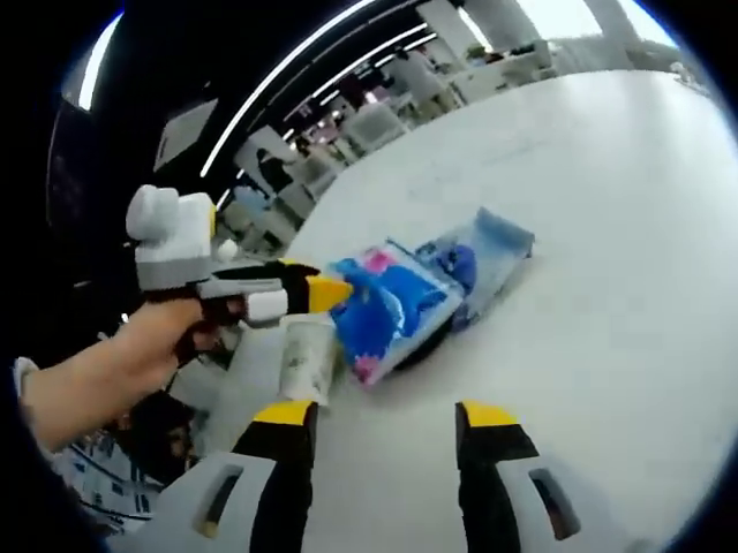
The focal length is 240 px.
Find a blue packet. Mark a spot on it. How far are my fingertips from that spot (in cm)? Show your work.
Where the fingertips would meet: at (400, 386), depth ≈ 12.8 cm
Blue packet: at (400, 302), depth ≈ 18.9 cm
Forward = object depth − fingertip depth = 18.9 − 12.8 = 6.1 cm
Right of the fingertips ≈ 0.5 cm
Down from the fingertips ≈ -4.4 cm
Total distance = √(forward² + right² + down²) = √(6.1² + 0.5² + (-4.4)²) = 7.5 cm
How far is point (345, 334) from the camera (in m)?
0.229
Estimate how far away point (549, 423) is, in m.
0.111
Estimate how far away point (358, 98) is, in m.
2.279
